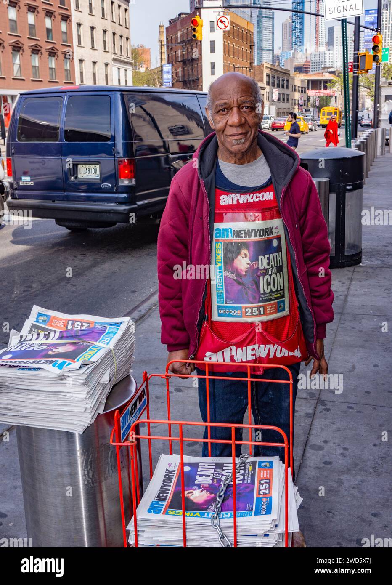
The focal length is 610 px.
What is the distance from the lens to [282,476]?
6.83ft

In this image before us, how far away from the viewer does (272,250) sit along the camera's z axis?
246 centimetres

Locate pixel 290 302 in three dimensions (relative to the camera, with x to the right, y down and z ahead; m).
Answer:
(0.40, 0.04, 2.57)

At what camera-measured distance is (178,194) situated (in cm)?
247

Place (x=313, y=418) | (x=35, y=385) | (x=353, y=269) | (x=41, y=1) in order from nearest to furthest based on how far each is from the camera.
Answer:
1. (x=35, y=385)
2. (x=313, y=418)
3. (x=353, y=269)
4. (x=41, y=1)

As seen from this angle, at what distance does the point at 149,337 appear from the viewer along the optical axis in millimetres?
5527

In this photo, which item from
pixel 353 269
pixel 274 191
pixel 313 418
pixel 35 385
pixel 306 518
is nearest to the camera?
pixel 35 385

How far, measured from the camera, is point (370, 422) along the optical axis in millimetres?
3877

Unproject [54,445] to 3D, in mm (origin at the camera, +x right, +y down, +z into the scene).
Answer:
(-488, 524, 2088)

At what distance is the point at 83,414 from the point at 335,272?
580 cm

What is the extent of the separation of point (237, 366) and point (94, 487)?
73 cm

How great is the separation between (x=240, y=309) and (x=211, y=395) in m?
0.42

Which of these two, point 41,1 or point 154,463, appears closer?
point 154,463

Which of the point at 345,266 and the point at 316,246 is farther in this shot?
the point at 345,266

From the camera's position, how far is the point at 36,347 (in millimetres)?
2182

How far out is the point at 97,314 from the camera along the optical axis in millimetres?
6266

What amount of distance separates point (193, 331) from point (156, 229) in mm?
8129

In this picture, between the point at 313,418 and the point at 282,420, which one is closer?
the point at 282,420

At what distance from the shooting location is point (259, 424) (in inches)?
106

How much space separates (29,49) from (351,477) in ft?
159

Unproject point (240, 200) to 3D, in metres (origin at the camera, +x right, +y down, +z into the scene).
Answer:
(0.18, -0.37, 2.43)

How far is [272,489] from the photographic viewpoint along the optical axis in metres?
2.00

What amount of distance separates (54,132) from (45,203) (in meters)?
1.03
